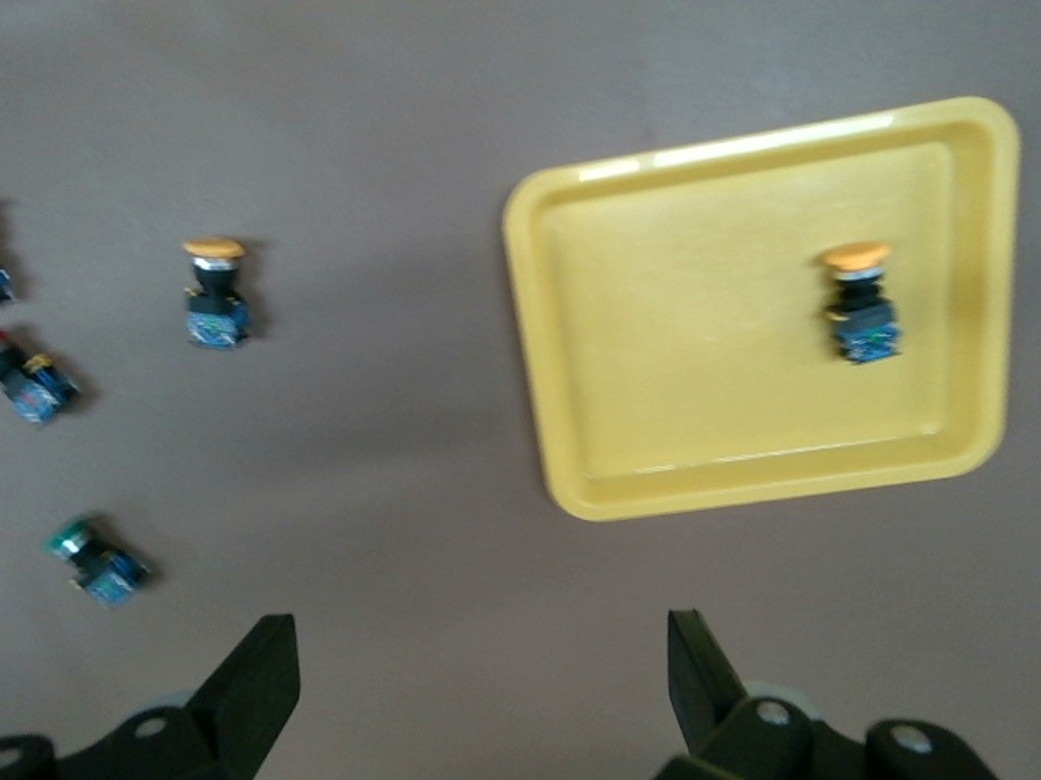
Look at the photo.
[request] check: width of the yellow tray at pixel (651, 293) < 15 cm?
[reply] no
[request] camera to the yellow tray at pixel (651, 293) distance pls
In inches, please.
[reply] 18.3 in
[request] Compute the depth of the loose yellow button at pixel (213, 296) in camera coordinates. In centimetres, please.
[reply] 45.6 cm
